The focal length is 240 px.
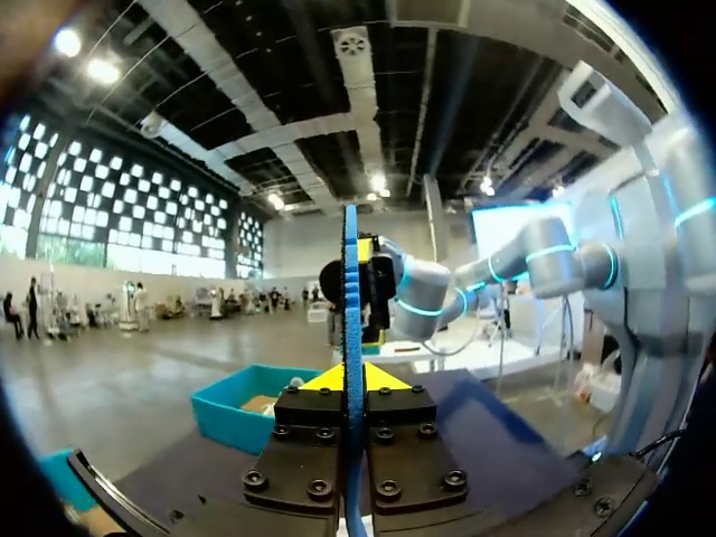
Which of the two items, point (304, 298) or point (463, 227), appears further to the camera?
point (304, 298)

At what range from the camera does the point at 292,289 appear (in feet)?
25.944

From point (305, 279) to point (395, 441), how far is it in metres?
7.984

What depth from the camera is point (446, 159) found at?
5.545 meters

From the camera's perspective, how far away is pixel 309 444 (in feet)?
0.202

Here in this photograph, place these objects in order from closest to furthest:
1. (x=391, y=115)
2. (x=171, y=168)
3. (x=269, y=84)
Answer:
(x=269, y=84)
(x=391, y=115)
(x=171, y=168)

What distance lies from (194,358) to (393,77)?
645.6 centimetres

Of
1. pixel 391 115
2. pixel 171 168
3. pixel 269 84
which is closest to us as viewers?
pixel 269 84

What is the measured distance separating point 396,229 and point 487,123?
4.499 metres

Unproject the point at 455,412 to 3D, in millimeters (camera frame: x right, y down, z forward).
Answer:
(328, 453, 630)

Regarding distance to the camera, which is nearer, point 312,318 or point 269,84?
point 269,84

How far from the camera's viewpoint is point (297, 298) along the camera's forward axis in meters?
7.859

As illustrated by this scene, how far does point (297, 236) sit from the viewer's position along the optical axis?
8074 millimetres

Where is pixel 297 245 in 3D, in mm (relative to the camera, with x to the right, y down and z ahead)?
(-2048, -992, 8052)

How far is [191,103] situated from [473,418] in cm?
660.9

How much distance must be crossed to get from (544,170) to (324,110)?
228.45 inches

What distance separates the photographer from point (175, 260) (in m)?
5.867

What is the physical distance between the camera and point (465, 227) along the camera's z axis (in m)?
6.851

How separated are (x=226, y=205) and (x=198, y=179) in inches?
60.97

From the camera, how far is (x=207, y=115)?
3.925 meters

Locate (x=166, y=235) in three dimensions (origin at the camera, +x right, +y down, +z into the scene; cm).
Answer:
(-585.3, -119.0, 551.0)

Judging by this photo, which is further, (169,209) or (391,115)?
(169,209)

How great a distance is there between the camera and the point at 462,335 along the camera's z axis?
401.1 centimetres
